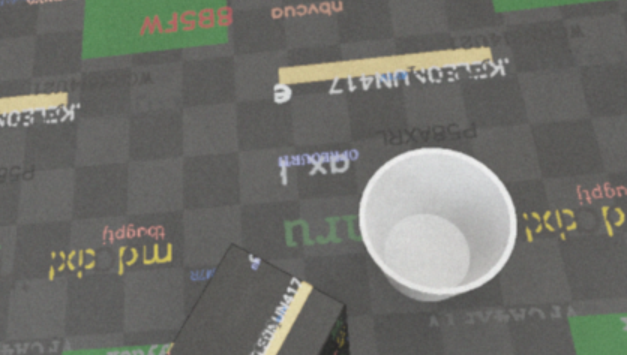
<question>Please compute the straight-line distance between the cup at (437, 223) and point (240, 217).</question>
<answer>0.139 m.</answer>
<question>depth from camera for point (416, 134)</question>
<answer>0.566 m.</answer>
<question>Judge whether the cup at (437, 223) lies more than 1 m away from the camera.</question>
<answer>No.</answer>
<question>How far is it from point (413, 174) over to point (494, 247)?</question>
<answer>0.066 m.</answer>
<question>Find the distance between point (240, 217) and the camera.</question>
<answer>0.549 m.</answer>
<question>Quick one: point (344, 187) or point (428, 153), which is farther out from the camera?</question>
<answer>Point (344, 187).</answer>
